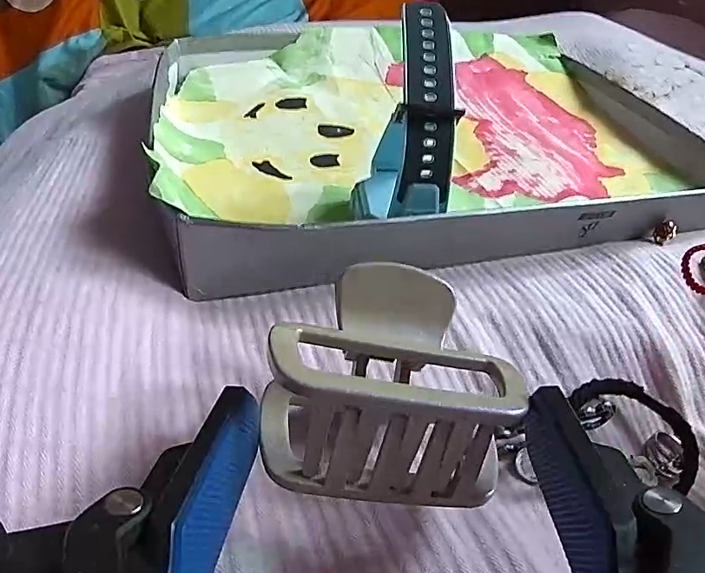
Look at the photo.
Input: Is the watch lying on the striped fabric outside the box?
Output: No, it's in the box
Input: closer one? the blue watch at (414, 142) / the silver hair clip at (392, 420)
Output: The nearer one is the silver hair clip.
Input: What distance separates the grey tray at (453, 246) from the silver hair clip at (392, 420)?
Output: It's about 11.9 cm.
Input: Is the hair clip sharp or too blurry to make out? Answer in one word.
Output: Sharp
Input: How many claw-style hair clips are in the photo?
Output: Just one
